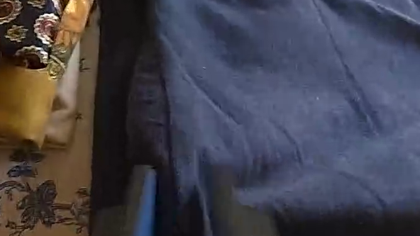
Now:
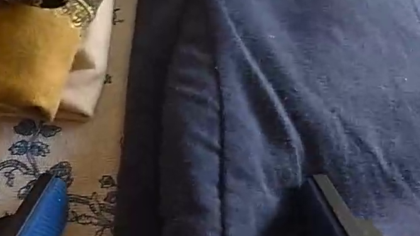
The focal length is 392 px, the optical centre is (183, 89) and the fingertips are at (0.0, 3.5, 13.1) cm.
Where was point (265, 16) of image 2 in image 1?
[200, 60]
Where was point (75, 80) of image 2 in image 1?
[54, 118]
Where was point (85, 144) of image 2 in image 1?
[65, 166]
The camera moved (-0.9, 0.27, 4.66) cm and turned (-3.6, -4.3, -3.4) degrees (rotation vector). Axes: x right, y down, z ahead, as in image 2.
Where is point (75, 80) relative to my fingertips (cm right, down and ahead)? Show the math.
Same point in image 1: (54, 118)
Lens distortion: too large to triangulate
Depth by eye ≈ 13.7 cm
Right of the camera = (x - centre x) * depth / focal length = (75 - 183) * 13.7 / 392 = -3.8 cm
Down from the camera = (y - centre y) * depth / focal length = (80 - 89) * 13.7 / 392 = -0.3 cm
Offset = (right, down, depth) - fingertips = (-3.8, -0.3, 13.7) - (0.0, 3.5, 13.1) = (-3.8, -3.8, 0.6) cm
Is that point where the fingertips would close? no
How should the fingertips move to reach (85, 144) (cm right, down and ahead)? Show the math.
Same point in image 1: (65, 166)
Lens distortion: too large to triangulate
Depth by eye ≈ 14.0 cm
Right of the camera = (x - centre x) * depth / focal length = (85 - 183) * 14.0 / 392 = -3.5 cm
Down from the camera = (y - centre y) * depth / focal length = (144 - 89) * 14.0 / 392 = 2.0 cm
Offset = (right, down, depth) - fingertips = (-3.5, 2.0, 14.0) - (0.0, 3.5, 13.1) = (-3.5, -1.5, 0.9) cm
Is that point where the fingertips would close? maybe
